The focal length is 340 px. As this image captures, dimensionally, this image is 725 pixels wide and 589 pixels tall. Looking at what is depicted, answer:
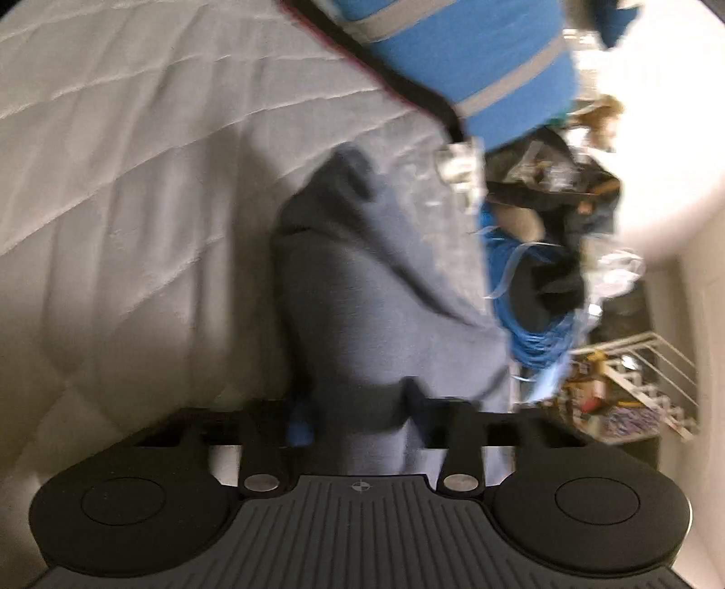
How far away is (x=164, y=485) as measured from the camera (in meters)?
0.054

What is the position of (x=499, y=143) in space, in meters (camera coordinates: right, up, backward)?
(0.281, 0.325, -0.581)

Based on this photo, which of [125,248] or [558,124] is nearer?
[125,248]

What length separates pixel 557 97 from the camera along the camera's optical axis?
0.487 m

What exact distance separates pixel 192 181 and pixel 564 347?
0.767m

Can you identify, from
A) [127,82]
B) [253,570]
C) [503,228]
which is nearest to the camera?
[253,570]

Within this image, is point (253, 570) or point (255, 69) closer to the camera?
point (253, 570)

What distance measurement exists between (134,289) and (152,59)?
4.35 inches

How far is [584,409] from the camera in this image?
299.0 centimetres

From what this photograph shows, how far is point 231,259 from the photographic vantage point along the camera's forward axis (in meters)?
0.139

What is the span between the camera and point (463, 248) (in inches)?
18.96

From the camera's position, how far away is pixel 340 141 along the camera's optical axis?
25.7 cm

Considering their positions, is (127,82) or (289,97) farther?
(289,97)

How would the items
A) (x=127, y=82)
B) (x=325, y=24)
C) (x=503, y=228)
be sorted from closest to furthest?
(x=127, y=82) → (x=325, y=24) → (x=503, y=228)

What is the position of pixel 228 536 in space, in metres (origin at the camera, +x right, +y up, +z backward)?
(-0.023, -0.040, -0.045)

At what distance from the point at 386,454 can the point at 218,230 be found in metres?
0.115

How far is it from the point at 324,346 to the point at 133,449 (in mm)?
75

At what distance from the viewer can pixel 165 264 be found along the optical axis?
0.111 m

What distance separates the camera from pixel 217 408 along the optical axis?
0.119m

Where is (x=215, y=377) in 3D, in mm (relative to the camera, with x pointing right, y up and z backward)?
(-56, -28, -121)

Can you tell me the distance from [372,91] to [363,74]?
0.024 m

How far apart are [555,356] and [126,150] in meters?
0.777

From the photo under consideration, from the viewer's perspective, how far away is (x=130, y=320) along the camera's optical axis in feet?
0.312
